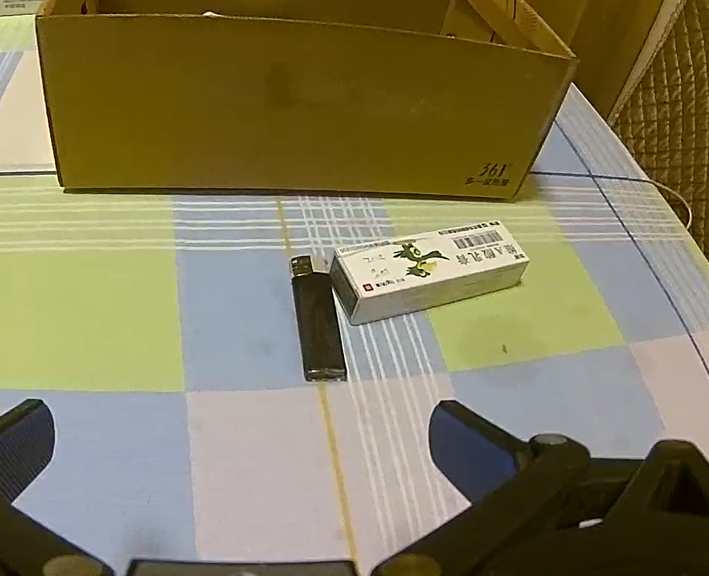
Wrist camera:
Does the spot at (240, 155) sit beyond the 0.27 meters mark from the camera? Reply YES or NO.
YES
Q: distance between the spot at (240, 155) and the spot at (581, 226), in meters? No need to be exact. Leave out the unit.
0.28
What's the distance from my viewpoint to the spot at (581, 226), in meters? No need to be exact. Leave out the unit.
0.45
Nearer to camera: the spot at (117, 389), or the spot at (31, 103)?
spot at (117, 389)
